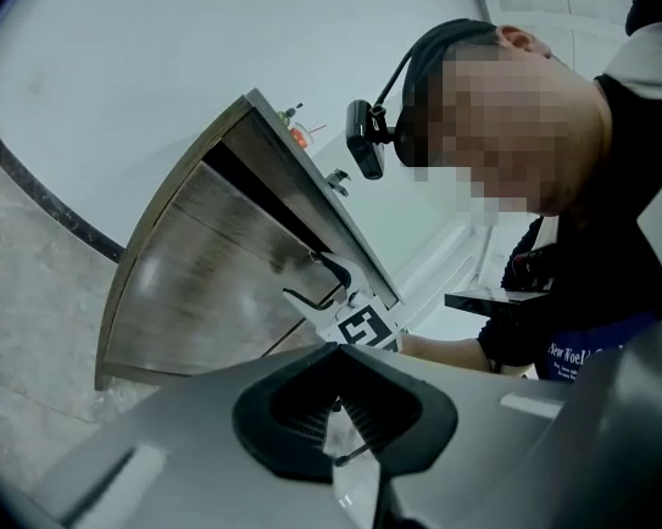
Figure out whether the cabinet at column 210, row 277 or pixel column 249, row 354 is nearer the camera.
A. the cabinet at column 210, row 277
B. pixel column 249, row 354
A. the cabinet at column 210, row 277
